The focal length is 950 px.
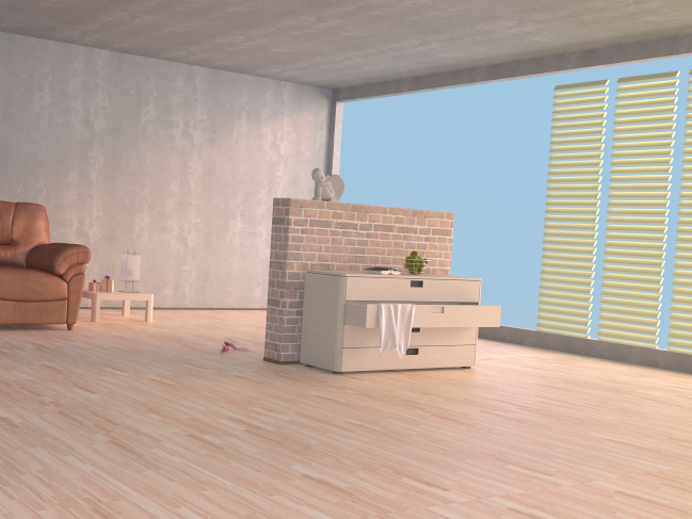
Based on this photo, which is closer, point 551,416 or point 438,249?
point 551,416

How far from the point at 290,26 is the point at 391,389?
3.48m

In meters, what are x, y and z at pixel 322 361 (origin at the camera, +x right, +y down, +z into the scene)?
(-0.14, 0.63, 5.80)

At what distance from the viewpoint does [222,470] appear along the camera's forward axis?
127 inches

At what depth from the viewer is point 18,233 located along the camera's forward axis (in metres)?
7.53

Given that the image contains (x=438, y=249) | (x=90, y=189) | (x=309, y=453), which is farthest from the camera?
(x=90, y=189)

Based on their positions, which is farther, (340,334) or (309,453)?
(340,334)

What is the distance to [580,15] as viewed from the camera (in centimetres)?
666

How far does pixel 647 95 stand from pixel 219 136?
436 centimetres

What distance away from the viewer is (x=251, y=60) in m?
9.07

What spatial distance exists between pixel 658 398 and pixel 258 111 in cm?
574

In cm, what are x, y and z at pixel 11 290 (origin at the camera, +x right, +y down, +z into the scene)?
(-243, 22, 680)

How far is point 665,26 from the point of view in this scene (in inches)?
269

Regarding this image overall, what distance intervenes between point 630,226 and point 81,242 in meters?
4.96

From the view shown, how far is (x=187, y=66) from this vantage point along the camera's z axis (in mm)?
9495

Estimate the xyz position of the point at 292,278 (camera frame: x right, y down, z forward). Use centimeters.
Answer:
(-34, 12, 600)

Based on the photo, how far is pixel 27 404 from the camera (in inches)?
164

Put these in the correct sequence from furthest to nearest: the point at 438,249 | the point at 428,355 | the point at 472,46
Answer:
1. the point at 472,46
2. the point at 438,249
3. the point at 428,355

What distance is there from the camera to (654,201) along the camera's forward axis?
726 cm

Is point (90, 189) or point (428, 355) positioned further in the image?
point (90, 189)

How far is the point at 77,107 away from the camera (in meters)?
8.84

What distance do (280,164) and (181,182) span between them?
3.97ft

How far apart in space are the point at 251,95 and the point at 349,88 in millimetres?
1104
